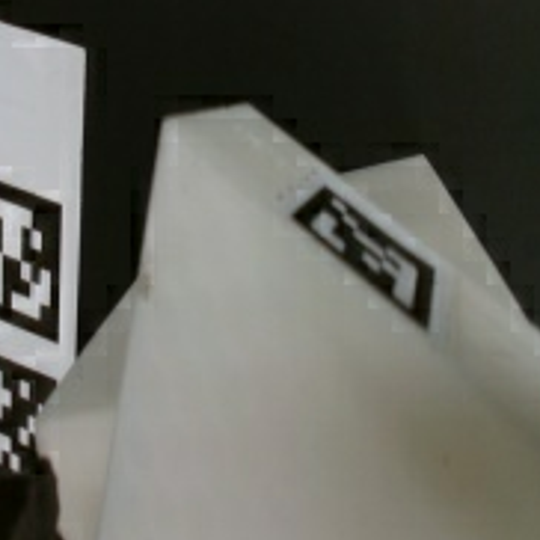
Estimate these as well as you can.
Along the optical axis, what's the offset from point 200,523 to point 458,45?
A: 15.0 cm
B: 8.9 cm
A
the depth at point 241,499?
A: 6.6 cm
B: 3.1 cm
A
How far into the scene is point 327,87, counting from the camera?
A: 23.0 cm
B: 41.2 cm
C: 12.8 cm
D: 74.0 cm
A
Which is further into the scene, point 143,149 or point 238,247?
A: point 238,247
B: point 143,149
B
Estimate the distance from the camera to point 37,357.
A: 27.6 cm
B: 46.1 cm
A
